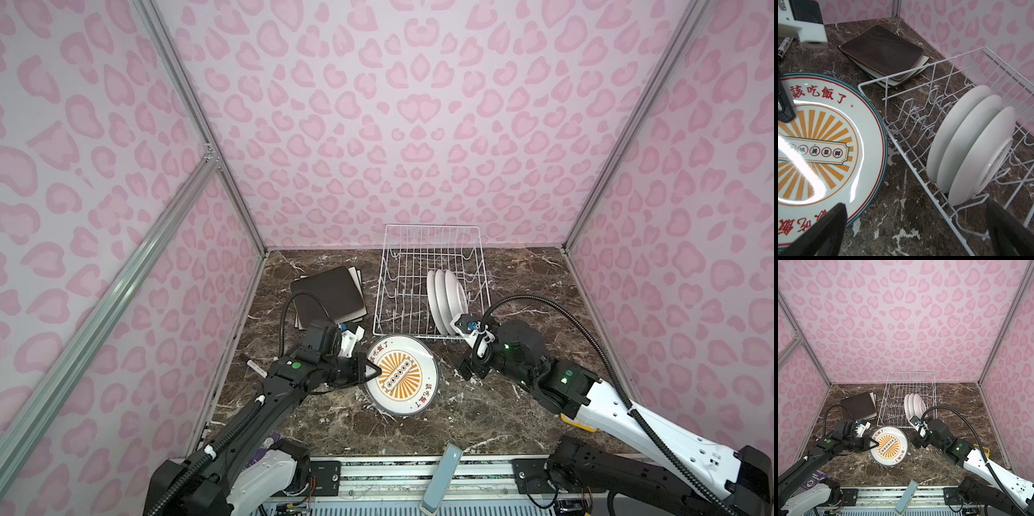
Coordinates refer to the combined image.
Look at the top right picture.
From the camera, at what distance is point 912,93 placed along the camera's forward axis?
449 mm

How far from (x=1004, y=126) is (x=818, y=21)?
0.285 m

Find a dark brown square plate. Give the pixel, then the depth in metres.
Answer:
(882,48), 0.470 metres

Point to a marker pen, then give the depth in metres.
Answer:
[784, 47], 0.428 metres

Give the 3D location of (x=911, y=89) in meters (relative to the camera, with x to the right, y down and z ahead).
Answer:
(0.019, -0.106, 0.423)

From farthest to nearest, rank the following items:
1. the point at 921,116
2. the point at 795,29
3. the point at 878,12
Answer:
1. the point at 878,12
2. the point at 921,116
3. the point at 795,29

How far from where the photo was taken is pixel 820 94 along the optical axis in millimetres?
211

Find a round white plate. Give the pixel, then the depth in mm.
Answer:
(796,159), 197 mm

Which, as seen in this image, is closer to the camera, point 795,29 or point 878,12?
point 795,29

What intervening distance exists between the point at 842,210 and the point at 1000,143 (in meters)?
0.214

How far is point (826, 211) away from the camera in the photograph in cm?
19.0

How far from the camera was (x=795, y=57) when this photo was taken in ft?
1.428

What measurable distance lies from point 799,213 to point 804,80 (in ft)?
0.519

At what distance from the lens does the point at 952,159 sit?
200mm

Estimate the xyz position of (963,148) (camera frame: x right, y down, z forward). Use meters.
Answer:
(0.081, 0.027, 0.194)

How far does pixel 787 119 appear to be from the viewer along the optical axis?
198 mm

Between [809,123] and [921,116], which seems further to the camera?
[921,116]

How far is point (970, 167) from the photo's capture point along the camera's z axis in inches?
7.53

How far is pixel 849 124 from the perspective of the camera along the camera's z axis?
0.721 ft

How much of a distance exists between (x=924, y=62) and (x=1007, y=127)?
36.7 cm
